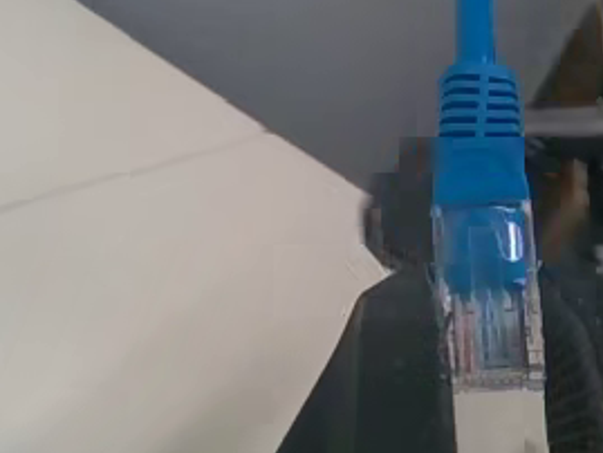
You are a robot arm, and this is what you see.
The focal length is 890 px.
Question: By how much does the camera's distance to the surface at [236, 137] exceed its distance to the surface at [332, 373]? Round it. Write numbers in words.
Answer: Sixty-two centimetres.

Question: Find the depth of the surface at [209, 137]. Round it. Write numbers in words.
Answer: Sixty-eight centimetres.

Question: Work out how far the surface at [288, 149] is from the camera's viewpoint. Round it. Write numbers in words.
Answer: Seventy-two centimetres.

